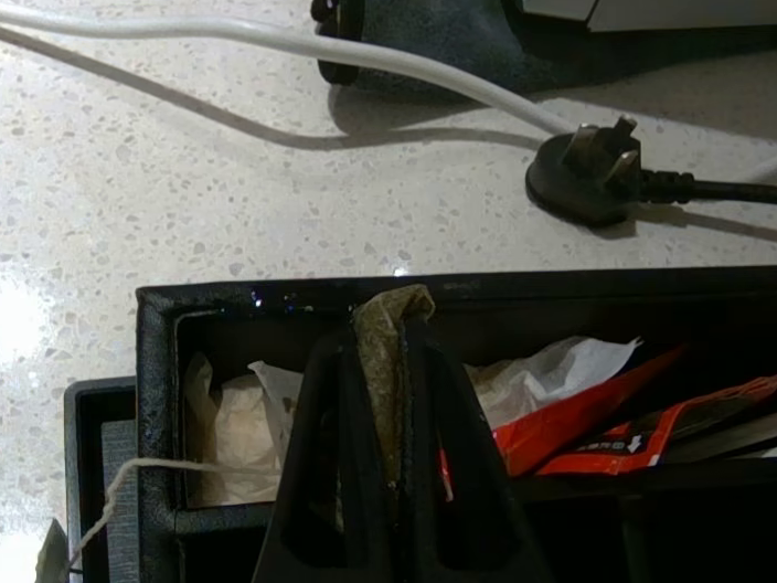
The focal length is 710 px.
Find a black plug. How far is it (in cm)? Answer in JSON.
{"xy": [582, 176], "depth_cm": 25.2}
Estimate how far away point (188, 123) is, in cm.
26.3
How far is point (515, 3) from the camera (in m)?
0.28
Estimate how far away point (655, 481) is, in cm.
12.4
